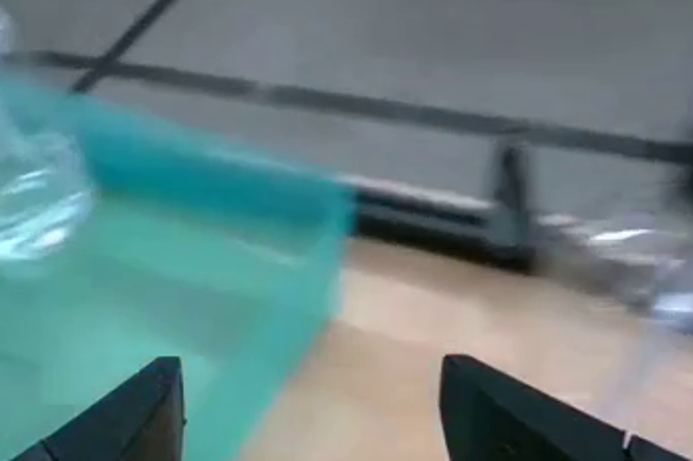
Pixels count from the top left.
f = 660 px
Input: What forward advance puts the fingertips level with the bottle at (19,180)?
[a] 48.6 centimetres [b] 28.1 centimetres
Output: b
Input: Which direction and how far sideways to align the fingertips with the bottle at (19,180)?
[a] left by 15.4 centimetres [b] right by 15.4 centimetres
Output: a
